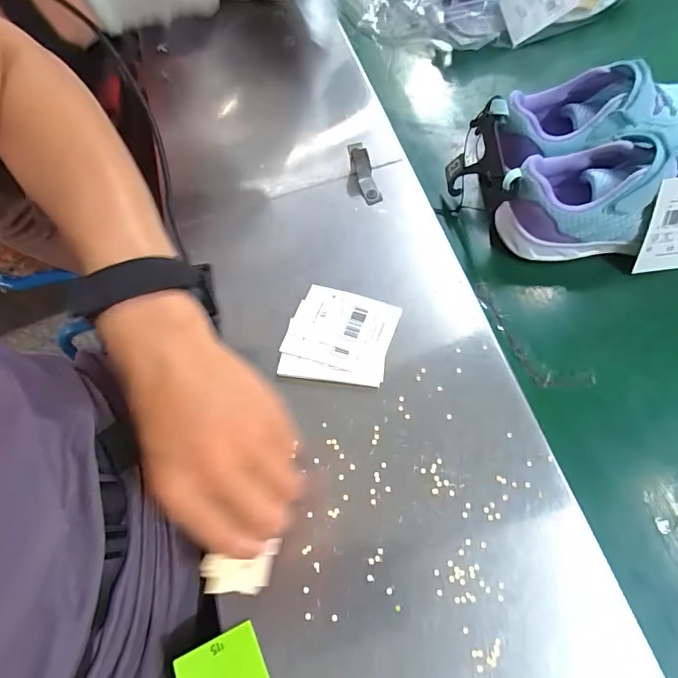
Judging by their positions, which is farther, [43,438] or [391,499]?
[391,499]

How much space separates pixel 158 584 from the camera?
0.945ft

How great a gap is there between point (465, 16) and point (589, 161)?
0.814 feet

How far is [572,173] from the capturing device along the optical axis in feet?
1.262

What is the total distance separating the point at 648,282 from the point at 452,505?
25.4 centimetres

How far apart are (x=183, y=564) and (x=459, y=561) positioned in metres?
0.178

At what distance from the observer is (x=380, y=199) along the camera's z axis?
0.420 metres

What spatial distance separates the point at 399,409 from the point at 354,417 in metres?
0.033

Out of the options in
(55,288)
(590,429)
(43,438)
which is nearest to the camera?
(43,438)

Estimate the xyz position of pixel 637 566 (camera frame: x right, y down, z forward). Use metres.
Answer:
(0.194, 0.148, 0.298)

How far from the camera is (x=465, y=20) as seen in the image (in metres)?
0.503

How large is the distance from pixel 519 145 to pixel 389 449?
0.284 m

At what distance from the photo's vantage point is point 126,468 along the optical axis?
0.974ft

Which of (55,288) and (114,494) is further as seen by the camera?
(55,288)

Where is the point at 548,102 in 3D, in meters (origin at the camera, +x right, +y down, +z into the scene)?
(0.188, -0.212, 0.411)

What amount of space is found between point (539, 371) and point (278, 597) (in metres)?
0.249

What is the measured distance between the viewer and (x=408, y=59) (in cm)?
53.9

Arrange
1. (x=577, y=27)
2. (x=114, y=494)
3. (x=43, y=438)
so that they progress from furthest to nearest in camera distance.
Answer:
(x=577, y=27), (x=114, y=494), (x=43, y=438)

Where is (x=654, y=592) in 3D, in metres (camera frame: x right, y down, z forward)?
(0.200, 0.161, 0.290)

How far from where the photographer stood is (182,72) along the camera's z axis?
62.3cm

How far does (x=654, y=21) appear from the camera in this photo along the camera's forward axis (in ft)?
1.670

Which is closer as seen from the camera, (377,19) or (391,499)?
(391,499)

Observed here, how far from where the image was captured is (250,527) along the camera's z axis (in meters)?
0.230
